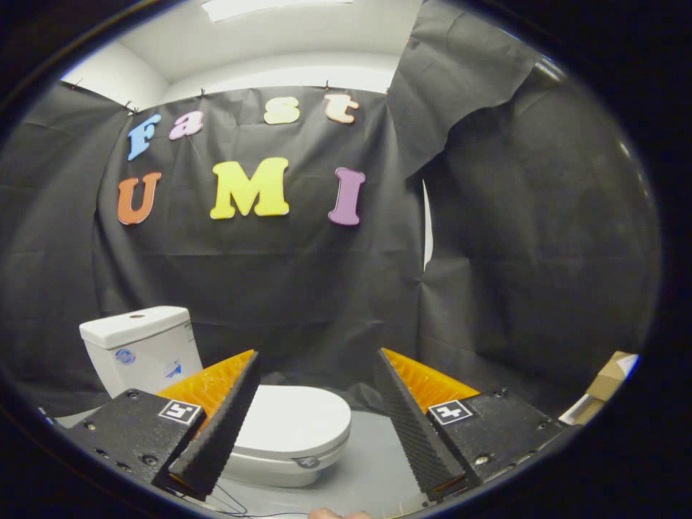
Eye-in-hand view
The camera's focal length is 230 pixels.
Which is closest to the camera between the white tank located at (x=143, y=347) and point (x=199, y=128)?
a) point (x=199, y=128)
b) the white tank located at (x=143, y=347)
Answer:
b)
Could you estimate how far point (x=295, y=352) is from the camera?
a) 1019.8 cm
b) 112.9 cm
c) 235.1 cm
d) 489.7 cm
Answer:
b)
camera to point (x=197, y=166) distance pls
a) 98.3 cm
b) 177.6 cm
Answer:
a)
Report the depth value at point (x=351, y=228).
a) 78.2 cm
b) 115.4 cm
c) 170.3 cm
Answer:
b)
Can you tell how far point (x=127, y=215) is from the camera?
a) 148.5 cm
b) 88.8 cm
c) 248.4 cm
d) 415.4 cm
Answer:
b)
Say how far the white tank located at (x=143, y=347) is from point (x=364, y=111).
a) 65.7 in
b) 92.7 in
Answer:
a)
